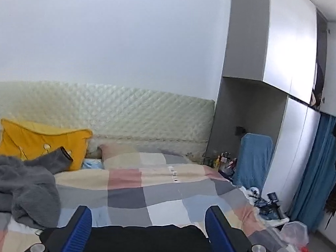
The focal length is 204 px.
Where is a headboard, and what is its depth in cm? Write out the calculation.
Pixel: (101, 112)
Edges: (96, 138), (105, 85)
Span in the image = √((105 - 96)² + (138 - 85)²) = 54 px
True span ≈ 37.4 cm
Depth = focal length × true span / span in the image = 204 × 37.4 / 54 = 141.3 cm
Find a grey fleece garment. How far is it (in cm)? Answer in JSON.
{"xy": [1, 189], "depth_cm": 69.3}
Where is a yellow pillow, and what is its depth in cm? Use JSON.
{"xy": [40, 143], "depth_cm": 116.1}
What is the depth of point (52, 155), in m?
1.096
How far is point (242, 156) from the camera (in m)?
1.309
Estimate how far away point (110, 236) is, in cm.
49.9
